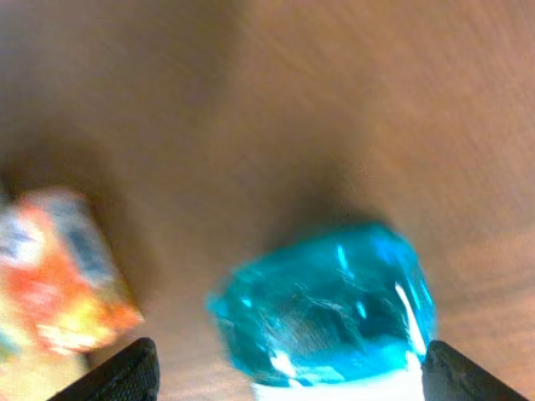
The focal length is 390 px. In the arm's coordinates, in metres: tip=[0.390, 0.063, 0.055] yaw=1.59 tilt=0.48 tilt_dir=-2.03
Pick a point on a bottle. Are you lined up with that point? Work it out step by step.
Bottle: at (323, 309)
Spot straight below the gripper: (354, 281)
Gap right in the picture: about -0.011 m
Gap up in the picture: about -0.013 m
Picture right, in the arm's axes = (cos(yaw), sin(yaw)) = (cos(1.59), sin(1.59)) = (-0.019, 1.000)
Picture up, in the arm's axes = (-sin(yaw), cos(yaw)) = (-1.000, -0.019)
Move = gap right * picture right + gap up * picture up = -0.011 * (-0.019, 1.000) + (-0.013) * (-1.000, -0.019) = (0.013, -0.011) m
Goal = tip + move = (0.390, 0.063) + (0.013, -0.011) = (0.403, 0.052) m
Distance to move = sqrt(0.013^2 + (-0.011)^2) = 0.017 m
Lined up (within 0.02 m)? 0.017 < 0.02, so yes
